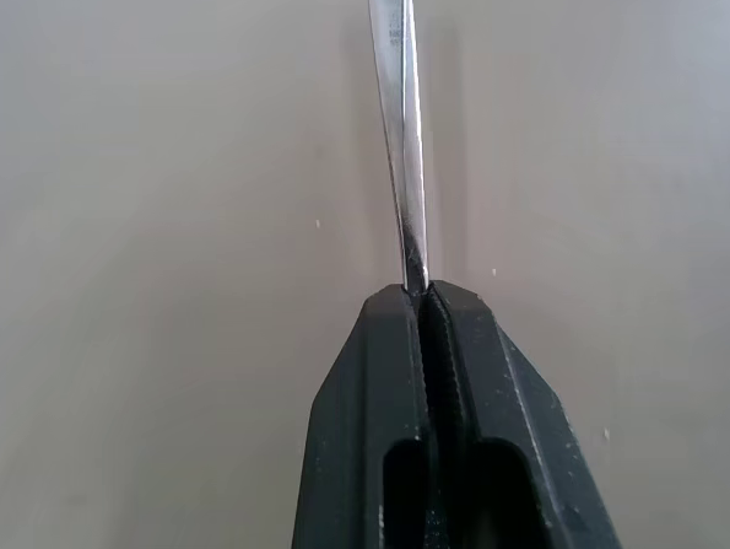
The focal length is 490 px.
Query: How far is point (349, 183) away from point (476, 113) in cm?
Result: 3.5
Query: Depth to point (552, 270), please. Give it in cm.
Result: 10.7
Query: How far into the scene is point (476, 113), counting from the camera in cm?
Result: 11.4
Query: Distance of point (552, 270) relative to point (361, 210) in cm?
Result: 4.5
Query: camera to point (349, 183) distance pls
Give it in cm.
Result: 11.1
